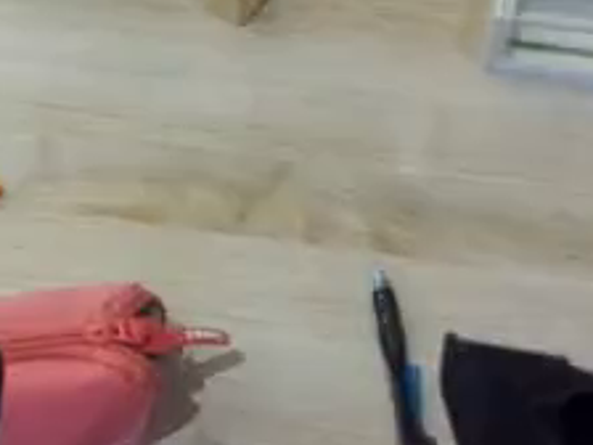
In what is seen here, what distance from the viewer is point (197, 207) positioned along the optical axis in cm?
49.7

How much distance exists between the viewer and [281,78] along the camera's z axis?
53.2 centimetres

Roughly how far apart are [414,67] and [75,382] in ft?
0.86

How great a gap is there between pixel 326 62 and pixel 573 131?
0.13 m

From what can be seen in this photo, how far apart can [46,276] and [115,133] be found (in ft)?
0.29

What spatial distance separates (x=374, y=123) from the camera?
517 mm

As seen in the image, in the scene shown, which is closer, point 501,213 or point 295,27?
point 501,213

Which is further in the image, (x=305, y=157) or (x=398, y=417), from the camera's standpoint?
(x=305, y=157)

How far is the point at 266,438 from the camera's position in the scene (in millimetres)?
439

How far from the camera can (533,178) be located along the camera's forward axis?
49.8cm

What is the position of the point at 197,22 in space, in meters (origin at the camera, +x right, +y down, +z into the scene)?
(-0.057, -0.112, 0.552)

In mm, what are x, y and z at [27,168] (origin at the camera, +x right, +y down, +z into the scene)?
(-144, -29, 511)

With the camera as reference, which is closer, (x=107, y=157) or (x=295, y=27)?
(x=107, y=157)

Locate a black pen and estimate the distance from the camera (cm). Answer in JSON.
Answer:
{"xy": [409, 422], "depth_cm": 43.5}

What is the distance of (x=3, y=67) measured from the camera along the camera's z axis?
543 mm

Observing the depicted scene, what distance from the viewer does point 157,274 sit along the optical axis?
0.48 m

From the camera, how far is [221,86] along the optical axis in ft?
1.74

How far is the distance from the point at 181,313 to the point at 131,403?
0.279 ft
